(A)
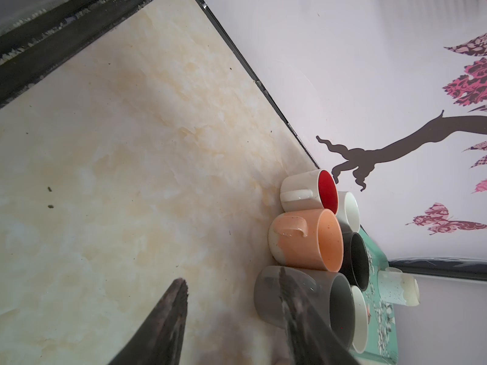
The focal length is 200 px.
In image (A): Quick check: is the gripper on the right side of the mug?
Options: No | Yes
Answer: No
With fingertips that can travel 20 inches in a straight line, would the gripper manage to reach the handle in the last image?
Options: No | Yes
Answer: Yes
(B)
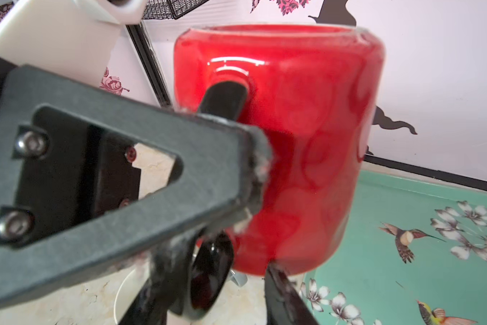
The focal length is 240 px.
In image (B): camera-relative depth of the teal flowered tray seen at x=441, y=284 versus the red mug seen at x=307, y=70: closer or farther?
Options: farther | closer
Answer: farther
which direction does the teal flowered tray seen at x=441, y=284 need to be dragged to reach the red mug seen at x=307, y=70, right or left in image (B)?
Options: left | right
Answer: left
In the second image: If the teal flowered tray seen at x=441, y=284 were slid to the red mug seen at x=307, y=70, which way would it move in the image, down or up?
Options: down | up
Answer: up
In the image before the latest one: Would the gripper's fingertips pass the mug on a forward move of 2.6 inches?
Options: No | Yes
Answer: No
